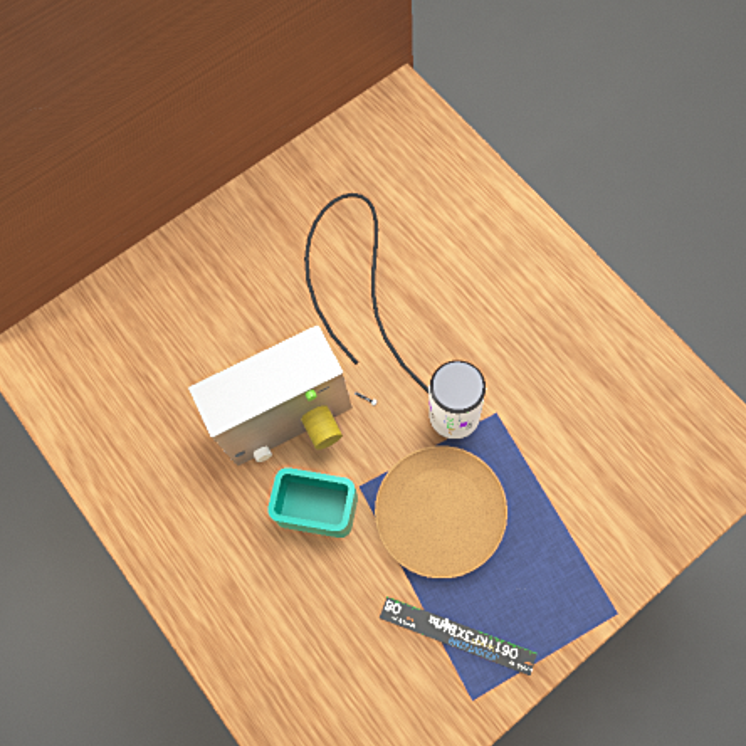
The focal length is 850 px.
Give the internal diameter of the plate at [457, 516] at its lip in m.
0.16 m
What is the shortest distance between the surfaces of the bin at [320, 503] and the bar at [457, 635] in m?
0.09 m
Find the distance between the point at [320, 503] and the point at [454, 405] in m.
0.22 m
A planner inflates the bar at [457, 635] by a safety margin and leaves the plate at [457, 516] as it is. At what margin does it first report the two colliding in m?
0.04 m
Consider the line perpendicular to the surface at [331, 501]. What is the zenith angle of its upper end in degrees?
0 degrees
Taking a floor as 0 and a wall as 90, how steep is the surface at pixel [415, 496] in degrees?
0 degrees
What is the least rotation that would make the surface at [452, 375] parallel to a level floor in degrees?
0 degrees
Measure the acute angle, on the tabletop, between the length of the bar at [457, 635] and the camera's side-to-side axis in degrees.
21 degrees
